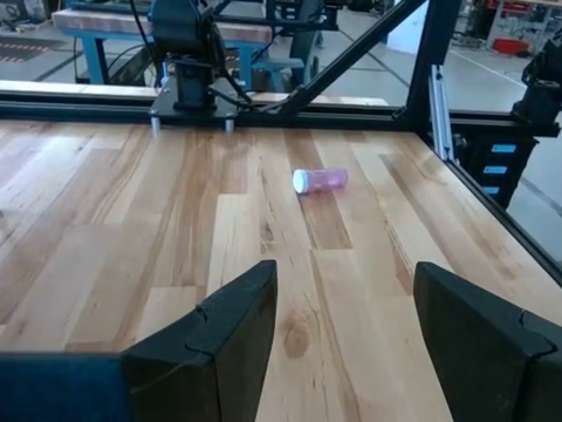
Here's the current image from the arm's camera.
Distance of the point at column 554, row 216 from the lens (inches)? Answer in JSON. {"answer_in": 77.7}
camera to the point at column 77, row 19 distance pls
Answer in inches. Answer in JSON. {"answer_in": 55.0}
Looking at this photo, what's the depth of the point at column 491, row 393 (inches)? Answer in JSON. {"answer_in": 2.6}
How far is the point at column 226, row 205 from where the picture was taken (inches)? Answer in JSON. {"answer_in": 16.3}
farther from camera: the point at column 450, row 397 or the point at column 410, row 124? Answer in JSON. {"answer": "point at column 410, row 124"}
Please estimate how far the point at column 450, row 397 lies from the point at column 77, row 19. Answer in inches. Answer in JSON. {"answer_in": 65.8}
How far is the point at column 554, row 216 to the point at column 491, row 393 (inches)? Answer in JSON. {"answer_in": 95.4}
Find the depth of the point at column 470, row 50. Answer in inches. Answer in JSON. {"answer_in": 186.9}
